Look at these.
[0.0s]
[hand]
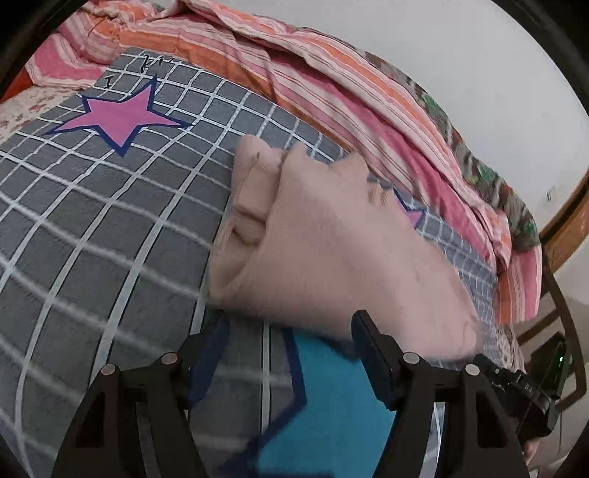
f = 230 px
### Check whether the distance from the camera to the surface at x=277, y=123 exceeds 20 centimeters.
Yes

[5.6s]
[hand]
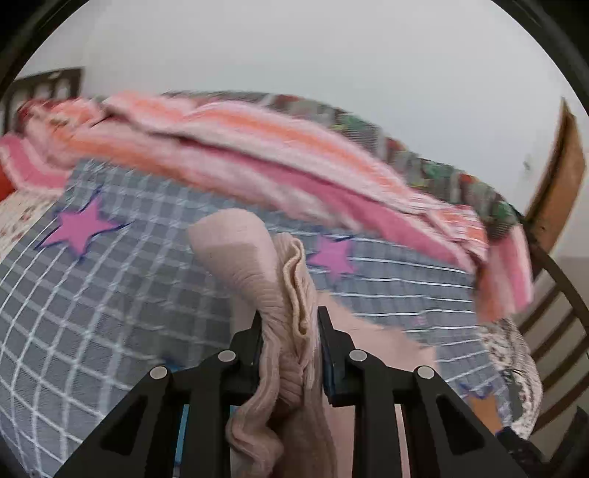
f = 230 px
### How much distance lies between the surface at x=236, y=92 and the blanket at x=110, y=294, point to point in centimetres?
~54.6 centimeters

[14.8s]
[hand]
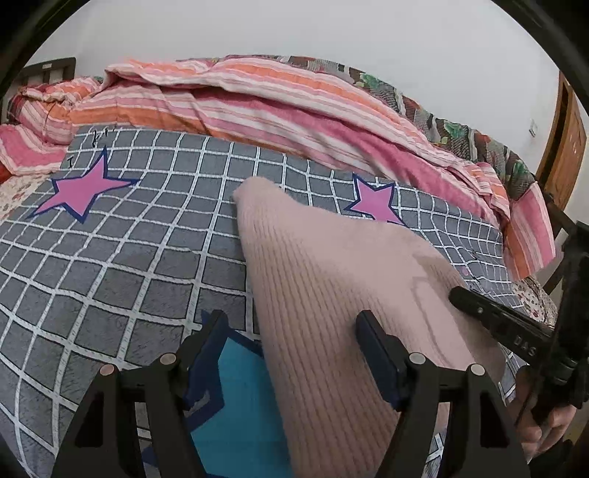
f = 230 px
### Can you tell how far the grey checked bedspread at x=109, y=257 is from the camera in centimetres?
~15.2 centimeters

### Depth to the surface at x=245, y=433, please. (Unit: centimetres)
~9.3 centimeters

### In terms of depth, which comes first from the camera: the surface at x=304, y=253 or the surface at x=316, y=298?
The surface at x=316, y=298

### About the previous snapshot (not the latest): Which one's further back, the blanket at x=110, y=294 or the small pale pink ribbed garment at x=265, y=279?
The blanket

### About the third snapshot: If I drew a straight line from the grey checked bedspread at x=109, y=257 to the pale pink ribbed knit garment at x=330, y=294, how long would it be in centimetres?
~18.5 centimeters

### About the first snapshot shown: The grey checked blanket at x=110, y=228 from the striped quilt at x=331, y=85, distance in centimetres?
~35.9 centimeters

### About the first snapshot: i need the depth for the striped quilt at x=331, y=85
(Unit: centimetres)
~28.5 centimeters

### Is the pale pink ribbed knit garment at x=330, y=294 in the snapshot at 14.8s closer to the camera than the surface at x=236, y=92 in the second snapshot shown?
Yes

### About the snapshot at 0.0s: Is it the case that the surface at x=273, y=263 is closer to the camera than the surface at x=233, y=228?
Yes

